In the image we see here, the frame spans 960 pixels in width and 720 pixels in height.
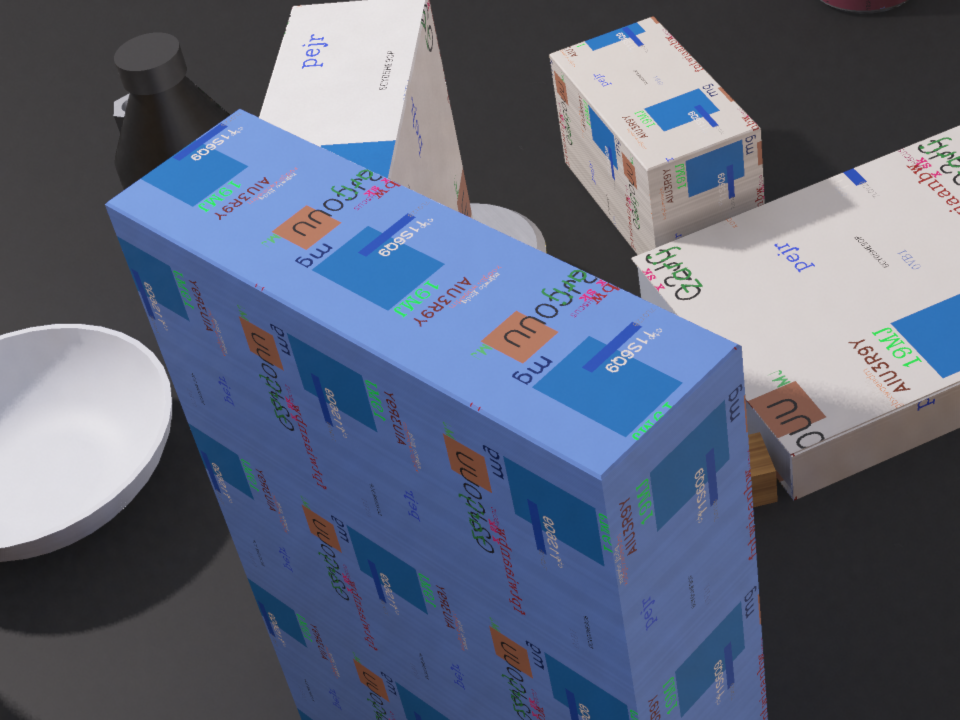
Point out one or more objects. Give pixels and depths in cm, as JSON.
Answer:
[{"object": "box", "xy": [654, 135], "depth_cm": 86.4}]

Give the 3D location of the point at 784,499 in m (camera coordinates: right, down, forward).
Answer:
(0.134, 0.062, 0.781)

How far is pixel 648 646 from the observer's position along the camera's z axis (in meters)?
0.483

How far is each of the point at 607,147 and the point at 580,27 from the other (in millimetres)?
204

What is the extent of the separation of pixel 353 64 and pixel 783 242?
0.863 ft

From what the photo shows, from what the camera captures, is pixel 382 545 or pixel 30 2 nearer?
pixel 382 545

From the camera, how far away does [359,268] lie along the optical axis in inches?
19.65

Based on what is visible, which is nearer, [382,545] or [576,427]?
[576,427]

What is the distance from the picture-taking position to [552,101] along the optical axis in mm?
1022

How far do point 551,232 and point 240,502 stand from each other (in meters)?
0.360

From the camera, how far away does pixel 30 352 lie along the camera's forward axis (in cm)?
88.7

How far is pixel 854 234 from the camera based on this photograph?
855mm

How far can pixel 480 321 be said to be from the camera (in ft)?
1.560

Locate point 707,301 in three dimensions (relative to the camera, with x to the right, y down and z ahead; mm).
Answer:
(108, -28, 837)

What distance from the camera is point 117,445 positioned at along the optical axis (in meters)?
0.864

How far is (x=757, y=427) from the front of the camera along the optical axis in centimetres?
79.4

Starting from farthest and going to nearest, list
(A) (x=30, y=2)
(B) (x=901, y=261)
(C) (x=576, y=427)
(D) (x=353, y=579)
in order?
(A) (x=30, y=2)
(B) (x=901, y=261)
(D) (x=353, y=579)
(C) (x=576, y=427)

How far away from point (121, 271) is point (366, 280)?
503 mm
